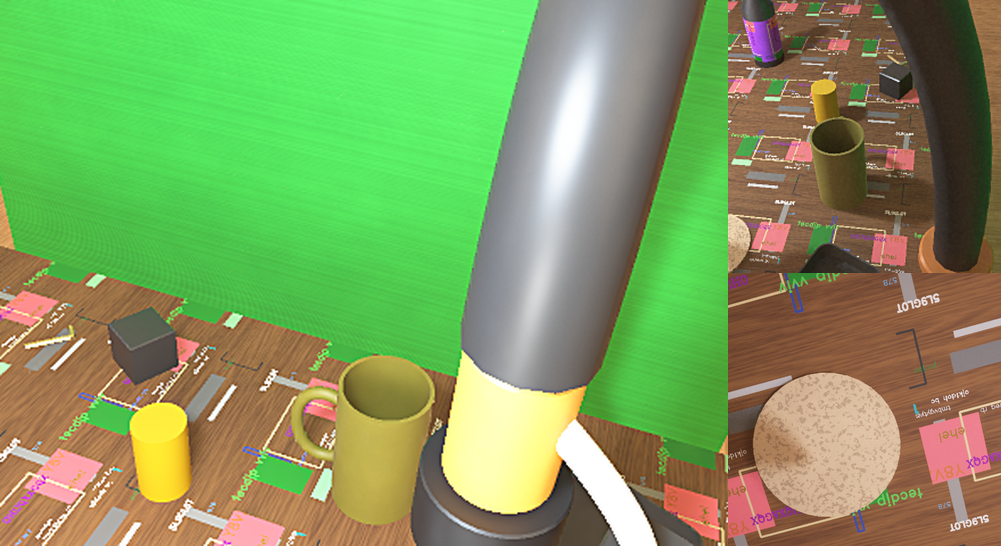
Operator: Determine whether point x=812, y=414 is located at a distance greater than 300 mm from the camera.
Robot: Nope
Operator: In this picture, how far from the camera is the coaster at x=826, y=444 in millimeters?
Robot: Approximately 207 mm.
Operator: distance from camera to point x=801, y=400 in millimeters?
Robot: Its depth is about 203 mm.
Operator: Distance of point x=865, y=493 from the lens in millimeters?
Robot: Somewhere near 212 mm.
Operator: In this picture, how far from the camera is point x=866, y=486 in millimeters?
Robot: Roughly 212 mm from the viewpoint.
